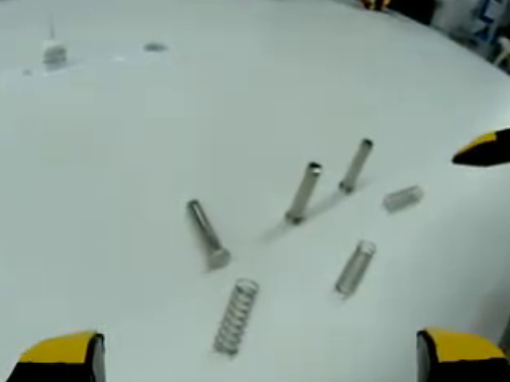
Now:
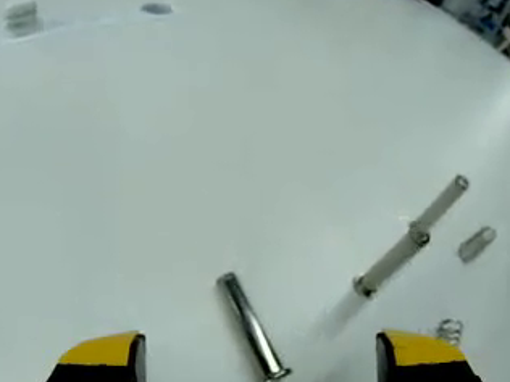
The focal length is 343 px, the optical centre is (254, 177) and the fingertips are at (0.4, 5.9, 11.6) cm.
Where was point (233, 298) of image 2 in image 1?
[197, 214]
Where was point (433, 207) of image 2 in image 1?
[353, 164]
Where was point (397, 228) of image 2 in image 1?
[329, 184]
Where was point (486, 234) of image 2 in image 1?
[415, 192]
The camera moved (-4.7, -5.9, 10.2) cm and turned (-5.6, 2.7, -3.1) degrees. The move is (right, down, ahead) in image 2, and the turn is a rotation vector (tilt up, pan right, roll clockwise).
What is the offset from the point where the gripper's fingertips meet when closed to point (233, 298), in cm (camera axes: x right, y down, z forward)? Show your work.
Same point in image 1: (197, 214)
Lens distortion: small
Without the rotation = (197, 214) rotated by (5.6, -2.7, 3.1) degrees = (180, 177)
Shift in y = 177 - 298 = -121 px
Pixels from centre = 177 - 177 = 0 px
Depth = (focal length × move down - pixels from centre × move ahead) / shift = (343 × (-5.9) - 0 × 10.2) / (-121) = (-2023.7 - 0) / (-121) = -2023.7 / (-121) = 16.7 cm
Right of the camera ≈ -1.1 cm
Down from the camera ≈ 6.2 cm
Offset = (right, down, depth) - fingertips = (-1.1, 6.2, 16.7) - (0.4, 5.9, 11.6) = (-1.5, 0.3, 5.1) cm
Between the fingers? no
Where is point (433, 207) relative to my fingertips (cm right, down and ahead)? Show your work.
Same point in image 1: (353, 164)
Lens distortion: too large to triangulate
Estimated depth ≈ 22.0 cm
Right of the camera ≈ 12.7 cm
Down from the camera ≈ 2.1 cm
Offset = (right, down, depth) - fingertips = (12.7, 2.1, 22.0) - (0.4, 5.9, 11.6) = (12.3, -3.8, 10.4) cm
Between the fingers? no
